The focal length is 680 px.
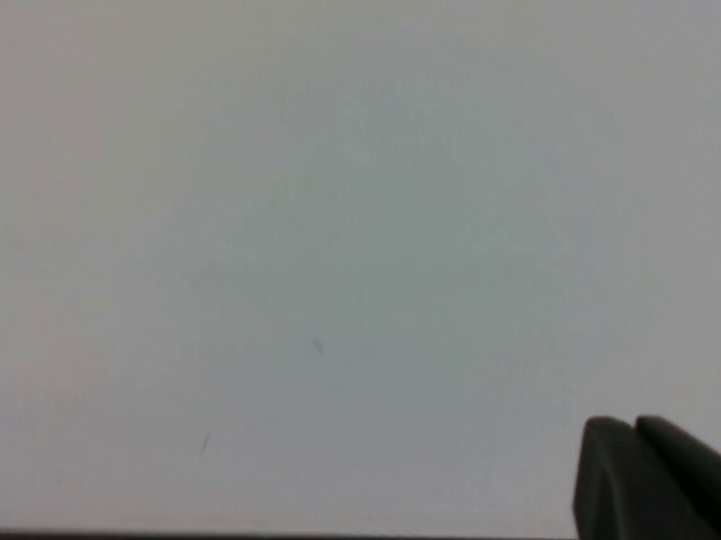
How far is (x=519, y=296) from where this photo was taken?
1.576 feet

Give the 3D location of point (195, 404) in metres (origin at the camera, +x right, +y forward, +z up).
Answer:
(-0.121, 0.529, -0.098)

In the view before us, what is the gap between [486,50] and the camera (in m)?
0.44

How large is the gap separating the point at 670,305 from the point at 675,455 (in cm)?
41.9

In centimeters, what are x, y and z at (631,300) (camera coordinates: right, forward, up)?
(19.5, 47.7, -1.6)

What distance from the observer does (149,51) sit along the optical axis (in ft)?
1.49

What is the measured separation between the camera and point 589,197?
46.1 cm

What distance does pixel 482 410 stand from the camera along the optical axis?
0.51 metres

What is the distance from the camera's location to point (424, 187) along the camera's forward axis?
1.523 ft

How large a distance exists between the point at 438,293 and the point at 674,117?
0.19m

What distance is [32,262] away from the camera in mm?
505

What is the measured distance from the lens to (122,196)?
48.3 centimetres

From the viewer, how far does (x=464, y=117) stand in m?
0.45

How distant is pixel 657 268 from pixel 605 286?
3.6 cm

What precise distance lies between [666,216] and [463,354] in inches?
6.54

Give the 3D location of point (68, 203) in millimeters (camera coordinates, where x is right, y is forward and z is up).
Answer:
(-202, 488, 54)

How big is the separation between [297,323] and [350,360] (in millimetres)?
48

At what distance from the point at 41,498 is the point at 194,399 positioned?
6.67 inches
